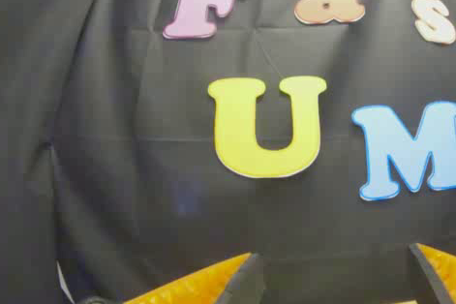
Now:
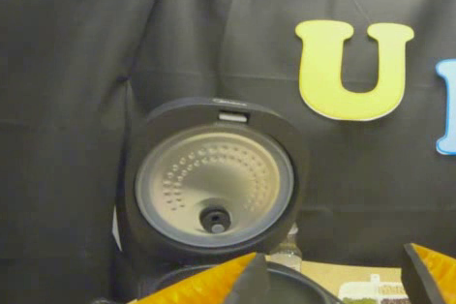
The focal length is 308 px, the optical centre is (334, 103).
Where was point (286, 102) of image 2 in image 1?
[204, 164]
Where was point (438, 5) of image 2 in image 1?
[351, 51]
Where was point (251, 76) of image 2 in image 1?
[167, 140]
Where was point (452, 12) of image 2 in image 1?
[366, 56]
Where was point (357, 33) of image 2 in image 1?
[269, 89]
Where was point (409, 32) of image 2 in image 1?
[321, 83]
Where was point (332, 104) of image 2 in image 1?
[249, 163]
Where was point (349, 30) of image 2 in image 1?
[261, 87]
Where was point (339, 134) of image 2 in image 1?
[260, 191]
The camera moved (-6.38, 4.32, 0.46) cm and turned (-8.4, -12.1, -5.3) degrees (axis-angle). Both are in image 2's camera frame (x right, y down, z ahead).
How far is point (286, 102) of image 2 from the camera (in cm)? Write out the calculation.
In image 1: (204, 164)
Lens distortion: too large to triangulate
Depth by eye ≈ 88.9 cm
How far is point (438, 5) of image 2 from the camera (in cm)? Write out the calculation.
In image 1: (351, 51)
Lens distortion: too large to triangulate
Depth by eye ≈ 96.3 cm
